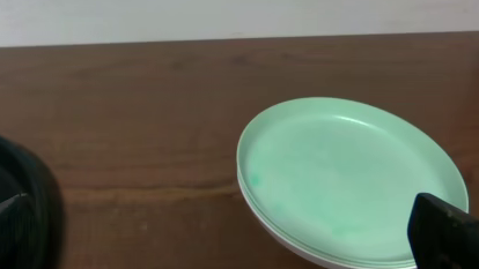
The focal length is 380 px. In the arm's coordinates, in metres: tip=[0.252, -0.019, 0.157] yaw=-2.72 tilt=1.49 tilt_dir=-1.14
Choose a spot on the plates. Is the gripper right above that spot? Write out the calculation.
Plates: pixel (348, 177)
Spot straight below the gripper: below the picture
Gap right in the picture ≈ 0.111 m
Gap up in the picture ≈ 0.190 m
Picture right, in the arm's axes = (cos(yaw), sin(yaw)) = (cos(-2.72), sin(-2.72)) = (-0.912, -0.409)
Picture up, in the arm's axes = (-sin(yaw), cos(yaw)) = (0.409, -0.912)
Move = gap right × picture right + gap up × picture up = 0.111 × (-0.912, -0.409) + 0.190 × (0.409, -0.912) = (-0.024, -0.219) m
Target = tip + move = (0.252, -0.019) + (-0.024, -0.219) = (0.228, -0.238) m
Length of the move = √((-0.024)² + (-0.219)²) = 0.220 m
Lined up (within 0.02 m)? 0.220 ≥ 0.02, so no
